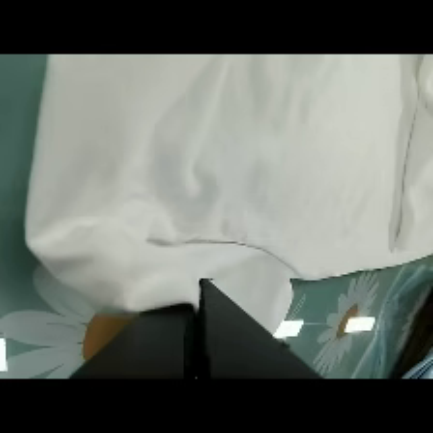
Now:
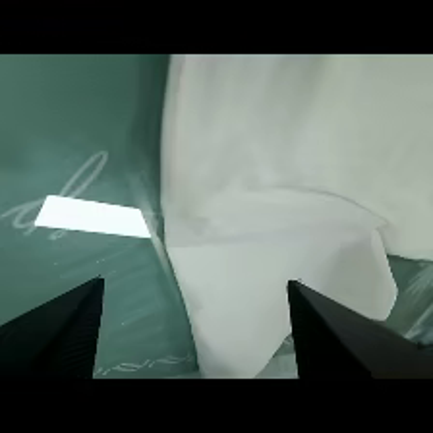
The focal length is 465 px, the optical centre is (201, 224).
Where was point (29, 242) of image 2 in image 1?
out of view
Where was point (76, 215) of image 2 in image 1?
out of view
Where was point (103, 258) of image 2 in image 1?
out of view
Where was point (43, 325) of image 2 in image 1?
on the gripper
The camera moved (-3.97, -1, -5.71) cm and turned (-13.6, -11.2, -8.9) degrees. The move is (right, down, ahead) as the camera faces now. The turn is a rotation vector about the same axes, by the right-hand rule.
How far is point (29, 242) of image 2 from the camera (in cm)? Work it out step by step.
In image 1: out of view, so can't triangulate
Depth by eye ≈ 19.2 cm
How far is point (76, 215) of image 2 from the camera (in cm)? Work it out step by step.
In image 1: out of view, so can't triangulate
Depth by eye ≈ 19.6 cm
